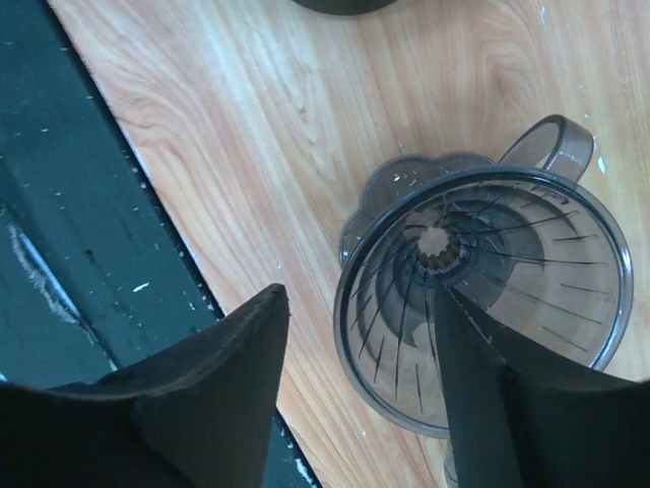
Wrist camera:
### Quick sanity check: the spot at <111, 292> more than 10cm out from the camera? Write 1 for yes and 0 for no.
1

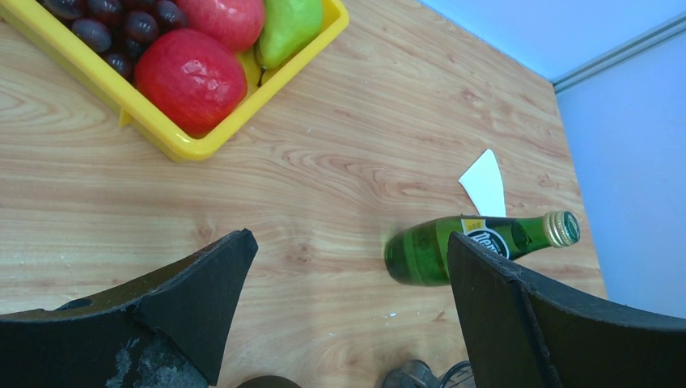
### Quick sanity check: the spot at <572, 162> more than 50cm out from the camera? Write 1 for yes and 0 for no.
1

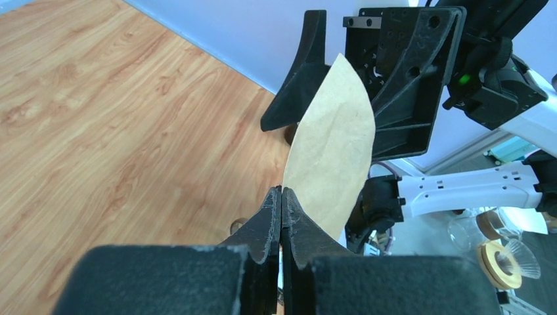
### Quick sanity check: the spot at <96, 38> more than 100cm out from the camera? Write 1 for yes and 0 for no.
0

